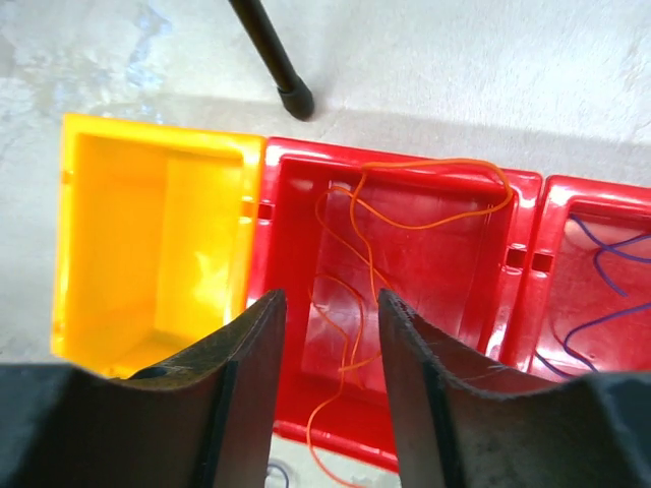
Which way, and how far, should the hand shift sideways to be centered on the red plastic bin at (458, 269)? (Unit: centimeters) 7.6 centimeters to the right
What is the forward (approach-axis) distance from the jaw tips to the red plastic bin at (458, 269)? (Unit: centimeters) 6.2 centimeters
how far left-right is the yellow plastic bin at (159, 207) relative to the hand
(Unit: centimeters) 12.3 centimeters to the left
